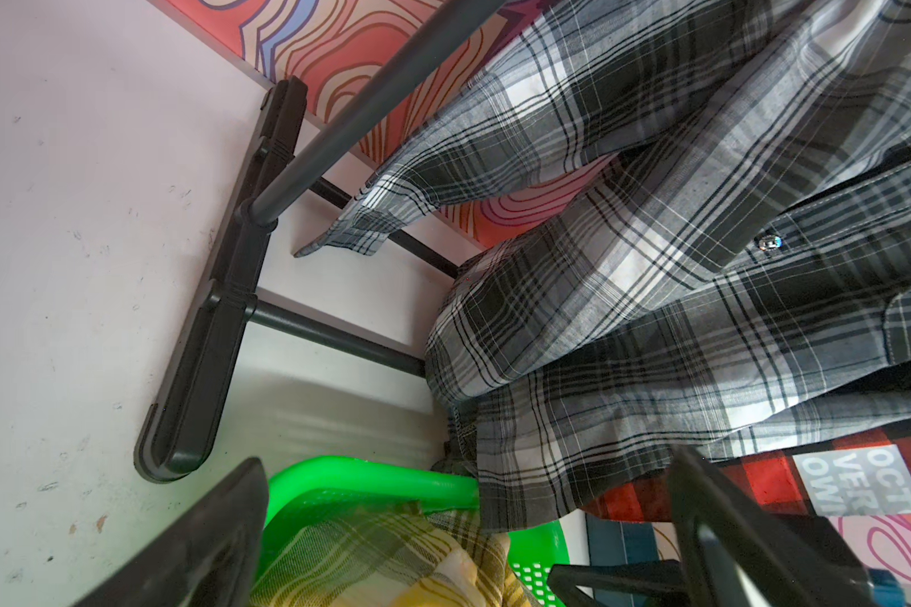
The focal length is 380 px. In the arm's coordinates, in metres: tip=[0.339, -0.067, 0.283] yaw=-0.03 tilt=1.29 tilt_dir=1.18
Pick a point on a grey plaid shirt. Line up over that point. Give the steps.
Grey plaid shirt: pixel (782, 75)
Where the gripper would land: (106, 537)
Error right in the image: about 0.131 m
Error up in the image: about 0.201 m
Image right, in the arm's axes = (cos(yaw), sin(yaw)) = (cos(-0.03), sin(-0.03)) = (1.000, -0.030)
Image up, in the arm's axes = (-sin(yaw), cos(yaw)) = (0.030, 1.000)
Move = error right * image right + error up * image up = 0.131 * (1.000, -0.030) + 0.201 * (0.030, 1.000) = (0.137, 0.197) m
Target = tip + move = (0.339, -0.067) + (0.137, 0.197) = (0.476, 0.130) m
Distance to move = sqrt(0.137^2 + 0.197^2) = 0.240 m
Lined up before the move (within 0.02 m)? 0.240 >= 0.02, so no
